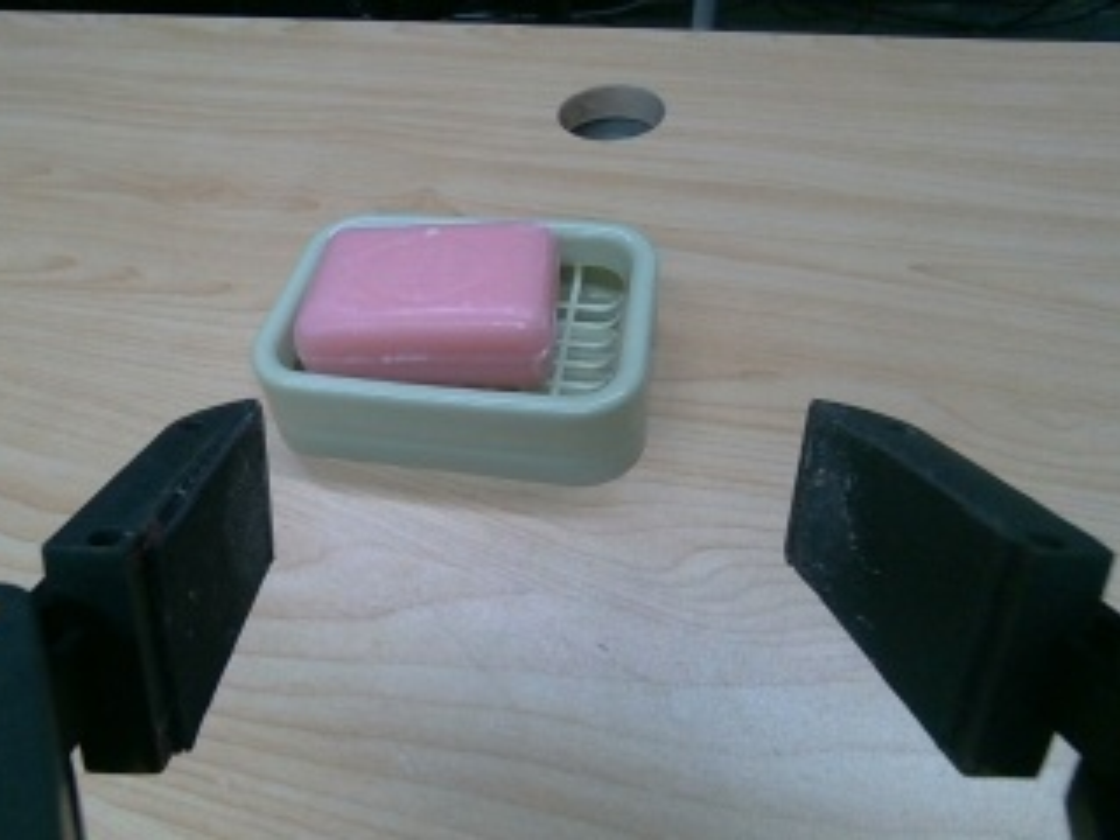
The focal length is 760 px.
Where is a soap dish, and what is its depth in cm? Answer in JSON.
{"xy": [558, 435], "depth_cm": 21.5}
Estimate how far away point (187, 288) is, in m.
0.32
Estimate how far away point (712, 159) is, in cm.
32.6
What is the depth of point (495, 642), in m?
0.20
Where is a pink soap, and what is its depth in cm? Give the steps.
Pixel: (428, 306)
Edge pixels: (302, 306), (554, 306)
Size in the image = 554 - 302 = 252 px
Physical size ≈ 7.6 cm
Depth = focal length · physical size / size in the image = 760 · 7.6 / 252 = 22.9 cm
